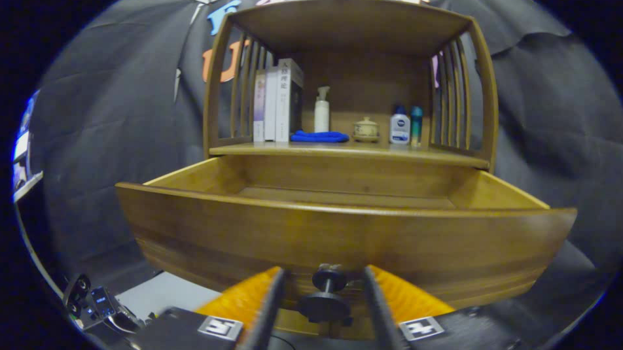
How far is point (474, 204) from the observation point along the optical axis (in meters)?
0.29

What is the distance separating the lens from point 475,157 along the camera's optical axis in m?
0.32

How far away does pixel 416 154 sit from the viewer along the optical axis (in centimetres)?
32.0

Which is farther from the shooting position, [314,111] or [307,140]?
[314,111]

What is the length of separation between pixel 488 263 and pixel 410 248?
81 mm

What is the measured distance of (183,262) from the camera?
168mm

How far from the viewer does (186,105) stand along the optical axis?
0.99 metres

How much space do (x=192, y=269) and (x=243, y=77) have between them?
511 millimetres

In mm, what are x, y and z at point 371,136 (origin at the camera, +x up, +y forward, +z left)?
(127, 572, -167)

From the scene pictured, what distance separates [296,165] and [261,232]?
12.99 inches

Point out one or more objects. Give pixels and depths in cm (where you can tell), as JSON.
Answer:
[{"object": "countertop", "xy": [355, 152], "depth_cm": 32.1}, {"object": "small lidded jar", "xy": [366, 129], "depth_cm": 56.8}, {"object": "white pump bottle", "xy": [321, 112], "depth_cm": 61.1}, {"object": "wooden drawer", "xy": [342, 236], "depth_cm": 12.4}, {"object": "drawer floor", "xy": [349, 197], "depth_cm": 44.5}, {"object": "slatted wooden hutch", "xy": [355, 20]}]

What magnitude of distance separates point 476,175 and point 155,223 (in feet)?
1.55

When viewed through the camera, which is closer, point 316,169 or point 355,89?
point 316,169

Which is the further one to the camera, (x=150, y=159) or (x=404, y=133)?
(x=150, y=159)

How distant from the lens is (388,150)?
1.204 ft

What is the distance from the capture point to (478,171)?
0.28 metres

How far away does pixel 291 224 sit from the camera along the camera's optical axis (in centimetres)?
12.9

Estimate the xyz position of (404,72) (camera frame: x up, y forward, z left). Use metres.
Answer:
(0.398, 0.572, -0.297)
